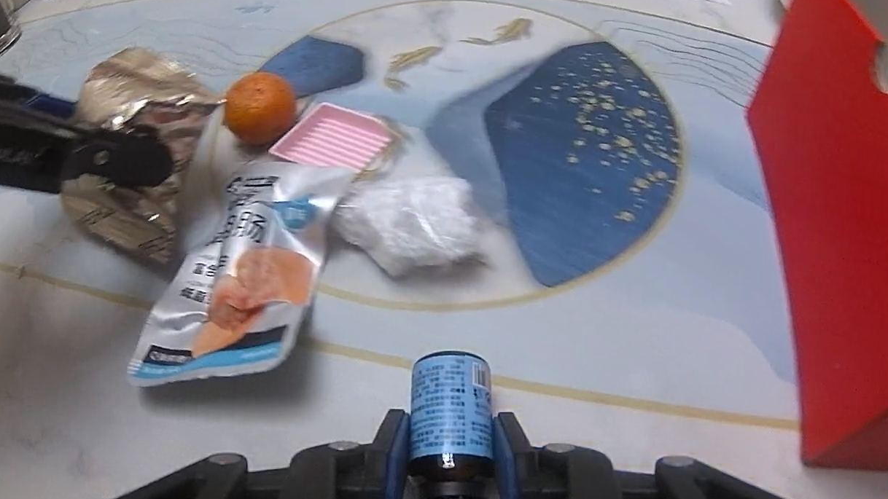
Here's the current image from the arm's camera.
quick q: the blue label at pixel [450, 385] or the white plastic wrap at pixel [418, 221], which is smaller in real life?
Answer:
blue label
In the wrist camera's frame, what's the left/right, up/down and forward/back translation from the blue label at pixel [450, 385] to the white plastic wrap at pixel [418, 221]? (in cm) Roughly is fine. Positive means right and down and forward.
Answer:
-1, -5, 5
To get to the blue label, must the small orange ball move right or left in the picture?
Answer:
right
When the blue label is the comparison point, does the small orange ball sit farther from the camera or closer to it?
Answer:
farther
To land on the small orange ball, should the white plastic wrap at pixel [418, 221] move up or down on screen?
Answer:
up
